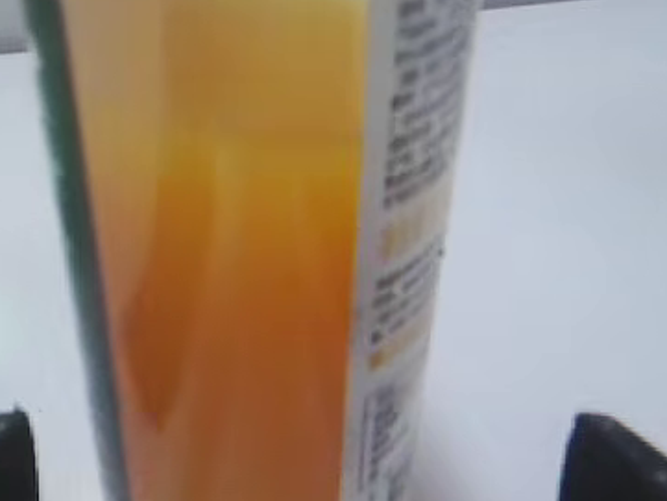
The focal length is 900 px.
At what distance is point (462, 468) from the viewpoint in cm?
17.0

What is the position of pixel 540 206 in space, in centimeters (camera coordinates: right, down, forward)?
(5.4, -1.2, 24.0)

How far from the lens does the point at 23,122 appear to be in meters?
0.26

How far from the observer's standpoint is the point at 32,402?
0.17m

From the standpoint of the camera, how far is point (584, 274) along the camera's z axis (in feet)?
0.72

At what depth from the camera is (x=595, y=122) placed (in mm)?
280

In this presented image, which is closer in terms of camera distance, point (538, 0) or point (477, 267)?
point (477, 267)

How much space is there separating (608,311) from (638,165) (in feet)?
0.23

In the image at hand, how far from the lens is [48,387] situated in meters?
0.17

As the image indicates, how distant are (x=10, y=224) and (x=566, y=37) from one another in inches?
8.34

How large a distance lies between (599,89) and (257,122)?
0.24 m

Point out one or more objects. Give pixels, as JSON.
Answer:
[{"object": "bottle", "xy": [241, 300]}]

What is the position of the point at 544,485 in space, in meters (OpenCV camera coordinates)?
(0.038, 0.042, 0.167)

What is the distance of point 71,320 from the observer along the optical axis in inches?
7.47

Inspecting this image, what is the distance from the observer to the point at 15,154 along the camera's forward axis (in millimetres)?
242

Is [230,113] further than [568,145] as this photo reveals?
No

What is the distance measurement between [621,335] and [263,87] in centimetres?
14.1
